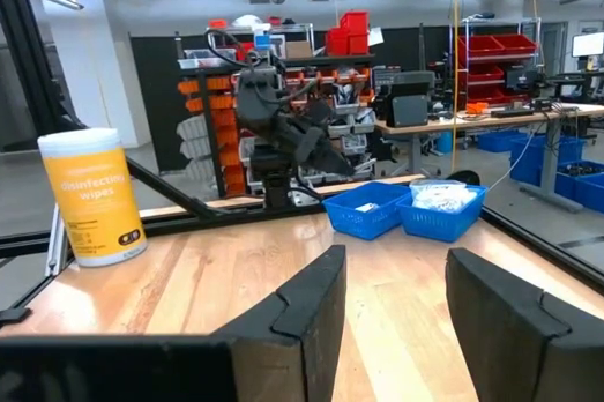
Prompt: Give an estimate of the overall length of the canister. Answer in centimeters. Digits only.
Response: 21.6

Prompt: Compute the depth of the canister in camera coordinates. Answer in centimeters. Digits only.
Response: 57.3

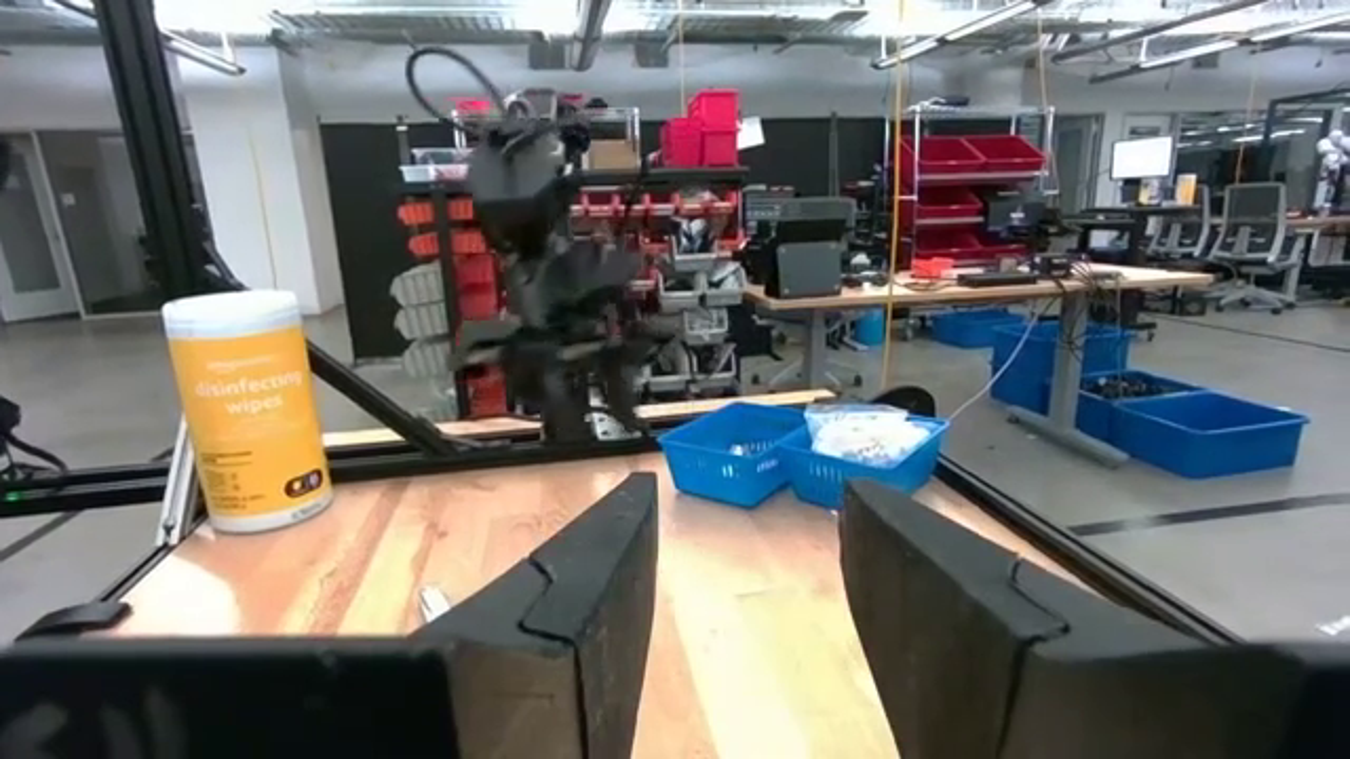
Prompt: Compute the depth of the canister in camera coordinates. Answer in centimeters. Digits only.
Response: 59.8

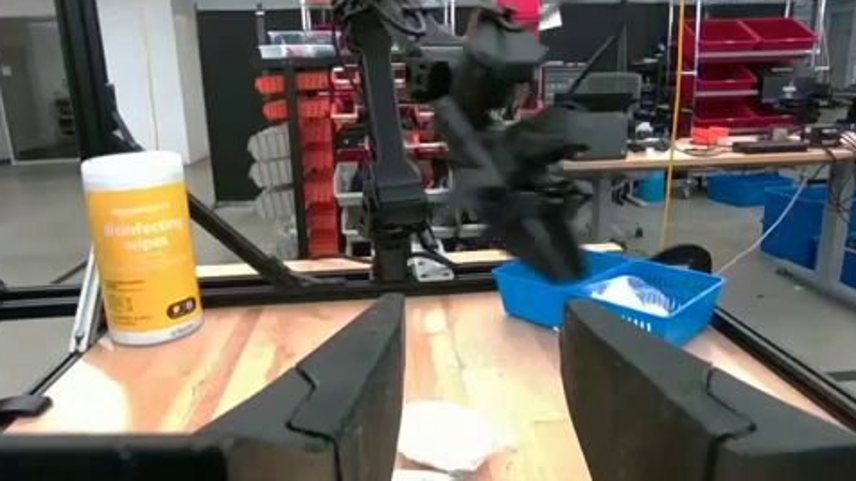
Prompt: Compute the depth of the yellow-and-white wipes canister in camera coordinates. Answer in centimeters. Digits only.
Response: 64.0

